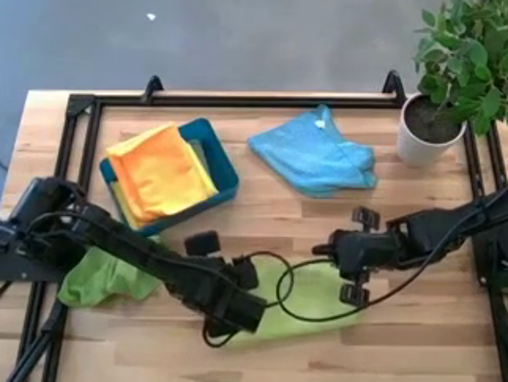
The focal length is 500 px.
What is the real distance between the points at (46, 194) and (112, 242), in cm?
11.3
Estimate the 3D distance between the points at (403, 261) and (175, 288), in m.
0.35
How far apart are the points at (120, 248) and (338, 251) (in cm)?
37.0
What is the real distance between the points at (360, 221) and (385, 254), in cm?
14.3
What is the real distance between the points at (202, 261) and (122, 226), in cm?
12.7
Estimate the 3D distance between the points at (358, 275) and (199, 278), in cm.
31.6
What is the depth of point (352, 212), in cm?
94.2
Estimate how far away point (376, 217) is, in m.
0.94
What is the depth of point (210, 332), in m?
0.90
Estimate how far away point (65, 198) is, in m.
0.70
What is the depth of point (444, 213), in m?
0.76
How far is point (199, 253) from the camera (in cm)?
90.3
